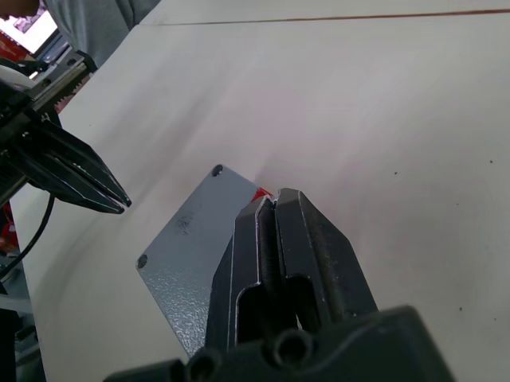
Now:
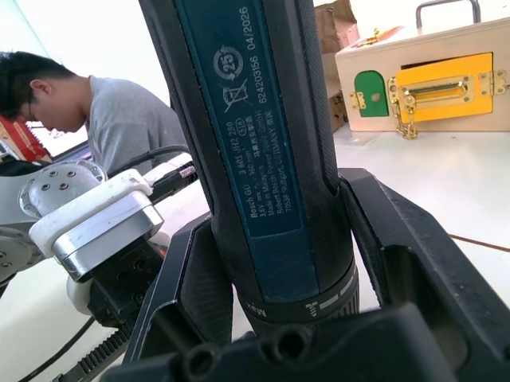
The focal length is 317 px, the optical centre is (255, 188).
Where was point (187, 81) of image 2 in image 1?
moved
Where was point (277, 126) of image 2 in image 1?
moved
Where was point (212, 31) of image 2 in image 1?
moved
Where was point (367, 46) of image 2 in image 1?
out of view
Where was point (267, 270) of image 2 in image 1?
moved
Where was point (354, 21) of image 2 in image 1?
out of view
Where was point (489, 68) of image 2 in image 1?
out of view
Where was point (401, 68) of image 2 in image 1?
out of view
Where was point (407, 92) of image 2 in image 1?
out of view
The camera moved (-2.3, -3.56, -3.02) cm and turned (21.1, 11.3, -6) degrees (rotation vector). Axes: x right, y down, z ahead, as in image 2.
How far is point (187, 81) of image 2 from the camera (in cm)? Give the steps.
In image 1: it moved, so can't triangulate
Depth by eye ≈ 6.1 cm
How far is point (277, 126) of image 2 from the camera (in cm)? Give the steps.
In image 1: it moved, so can't triangulate
Depth by eye ≈ 6.2 cm
